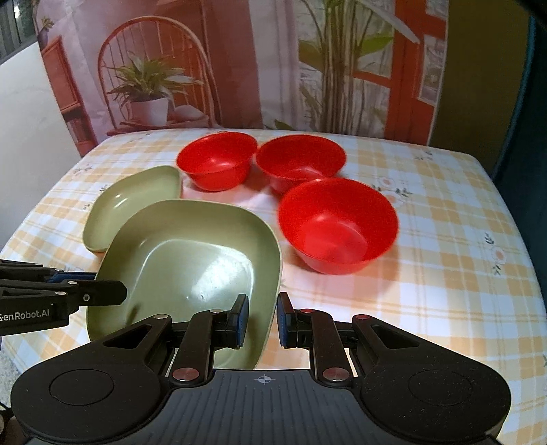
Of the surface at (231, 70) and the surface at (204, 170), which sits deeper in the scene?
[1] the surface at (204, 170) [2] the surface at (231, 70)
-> [2]
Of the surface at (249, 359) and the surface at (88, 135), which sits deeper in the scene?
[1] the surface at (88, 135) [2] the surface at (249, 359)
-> [1]
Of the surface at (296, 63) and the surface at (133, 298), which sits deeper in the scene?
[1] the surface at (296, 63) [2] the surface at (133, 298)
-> [1]
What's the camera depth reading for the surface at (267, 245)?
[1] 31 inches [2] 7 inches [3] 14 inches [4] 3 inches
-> [2]
